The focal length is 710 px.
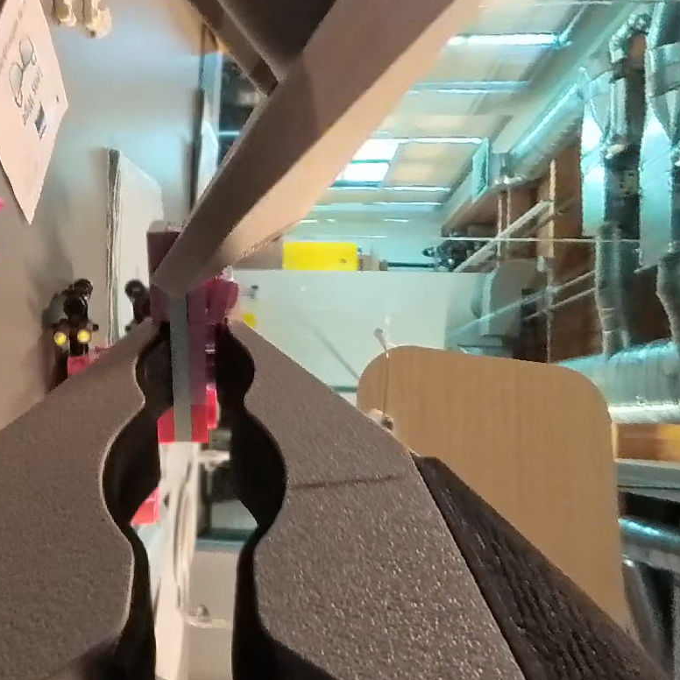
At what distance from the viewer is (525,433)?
645 mm

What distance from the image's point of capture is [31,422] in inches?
3.74

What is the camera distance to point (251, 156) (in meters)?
0.10

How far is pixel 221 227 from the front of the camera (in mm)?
110

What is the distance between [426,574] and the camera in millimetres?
81

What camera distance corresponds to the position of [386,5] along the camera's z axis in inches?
3.74
